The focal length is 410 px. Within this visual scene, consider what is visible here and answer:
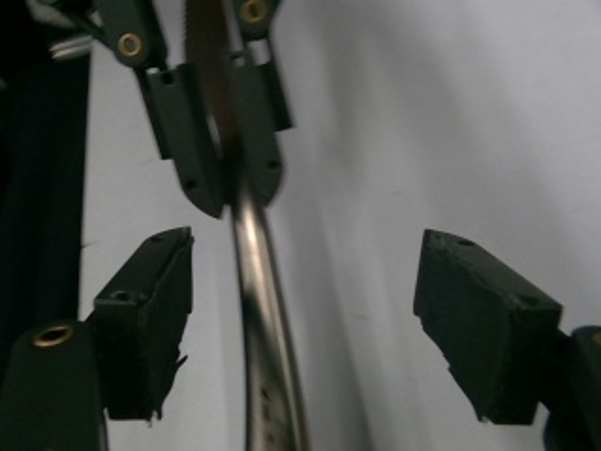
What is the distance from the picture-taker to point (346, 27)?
0.189 m

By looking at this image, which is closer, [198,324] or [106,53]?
[198,324]

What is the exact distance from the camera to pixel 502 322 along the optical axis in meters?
0.067

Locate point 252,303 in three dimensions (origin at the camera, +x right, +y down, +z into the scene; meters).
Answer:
(-0.013, 0.021, 0.108)

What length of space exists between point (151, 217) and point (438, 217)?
11.2 cm

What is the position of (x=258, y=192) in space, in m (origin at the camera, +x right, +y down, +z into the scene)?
(-0.012, -0.009, 0.113)

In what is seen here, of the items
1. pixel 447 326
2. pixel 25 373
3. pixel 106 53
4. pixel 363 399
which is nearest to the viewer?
pixel 25 373

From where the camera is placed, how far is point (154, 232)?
16.2 cm

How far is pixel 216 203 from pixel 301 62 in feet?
0.330

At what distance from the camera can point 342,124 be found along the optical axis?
0.170m

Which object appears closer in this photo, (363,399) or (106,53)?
(363,399)

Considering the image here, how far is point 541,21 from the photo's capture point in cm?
17.8

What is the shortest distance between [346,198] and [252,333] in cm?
7.2

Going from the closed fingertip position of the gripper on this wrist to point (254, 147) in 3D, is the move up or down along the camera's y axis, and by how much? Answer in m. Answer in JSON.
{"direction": "up", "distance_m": 0.027}

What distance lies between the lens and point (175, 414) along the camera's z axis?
0.135 m

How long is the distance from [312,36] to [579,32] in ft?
0.353

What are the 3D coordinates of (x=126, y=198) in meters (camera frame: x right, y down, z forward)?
(-0.075, -0.012, 0.170)

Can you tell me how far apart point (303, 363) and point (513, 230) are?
0.280 feet

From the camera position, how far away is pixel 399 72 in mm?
177

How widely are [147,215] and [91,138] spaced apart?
0.175 ft

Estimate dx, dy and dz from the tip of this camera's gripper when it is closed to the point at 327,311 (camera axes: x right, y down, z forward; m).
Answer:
(0.010, 0.023, 0.030)

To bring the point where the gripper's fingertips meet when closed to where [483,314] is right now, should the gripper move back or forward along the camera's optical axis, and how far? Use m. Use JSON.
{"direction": "back", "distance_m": 0.041}

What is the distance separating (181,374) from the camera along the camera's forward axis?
0.458 feet

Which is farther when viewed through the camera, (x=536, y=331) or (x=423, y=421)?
(x=423, y=421)

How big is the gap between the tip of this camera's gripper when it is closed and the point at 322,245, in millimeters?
40

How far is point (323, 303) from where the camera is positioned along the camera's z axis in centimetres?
14.4

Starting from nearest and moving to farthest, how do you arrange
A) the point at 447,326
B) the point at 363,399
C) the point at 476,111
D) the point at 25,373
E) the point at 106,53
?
the point at 25,373
the point at 447,326
the point at 363,399
the point at 476,111
the point at 106,53
